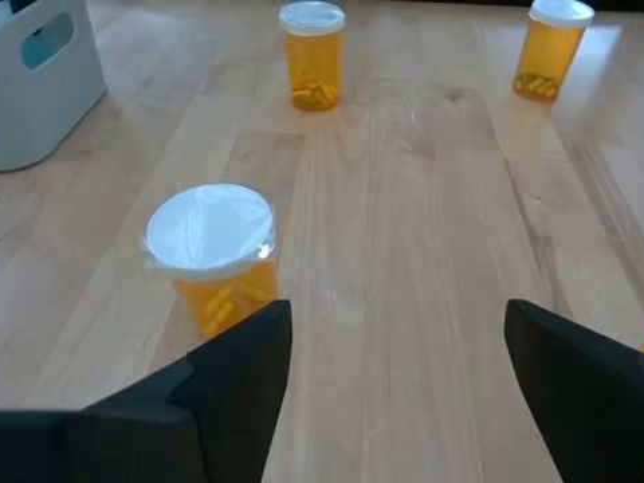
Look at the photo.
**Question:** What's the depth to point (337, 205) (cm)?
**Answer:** Roughly 26.3 cm

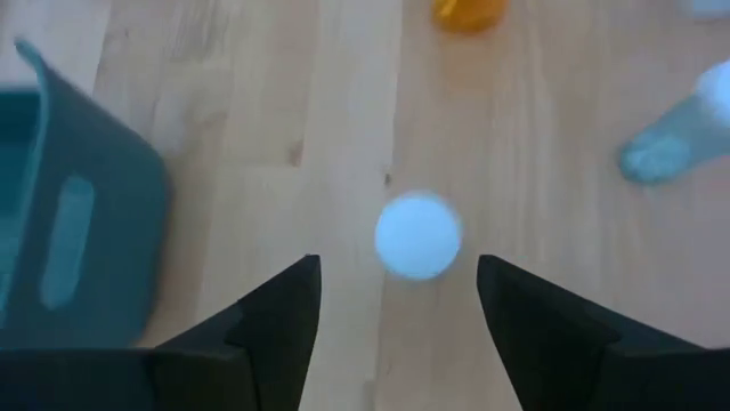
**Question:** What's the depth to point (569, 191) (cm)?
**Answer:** Roughly 16.5 cm

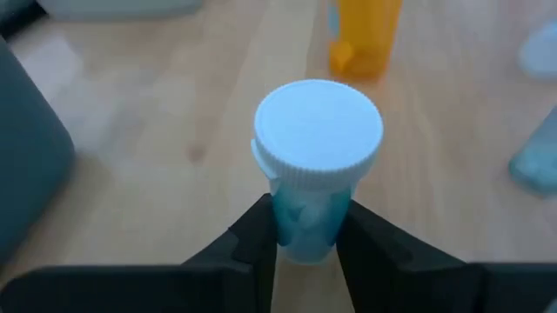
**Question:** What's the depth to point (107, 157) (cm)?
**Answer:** Roughly 16.5 cm

